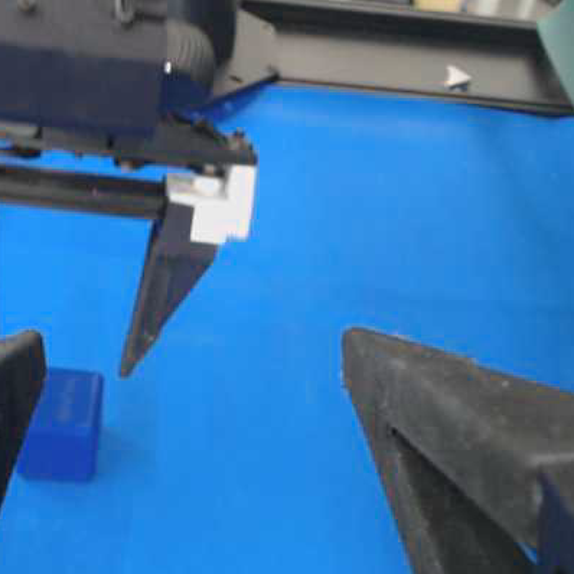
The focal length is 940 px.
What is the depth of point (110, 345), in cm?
52.9
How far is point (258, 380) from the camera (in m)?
0.523
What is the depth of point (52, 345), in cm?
52.4
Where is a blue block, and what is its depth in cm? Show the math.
Location: (61, 446)
Edge pixels: (55, 479), (68, 370)
Size in the image = sqrt((68 - 55)**2 + (479 - 370)**2) = 110 px
Physical size ~ 5.2 cm
Distance from the camera = focal length * physical size / size in the image = 940 * 5.2 / 110 = 44.4 cm
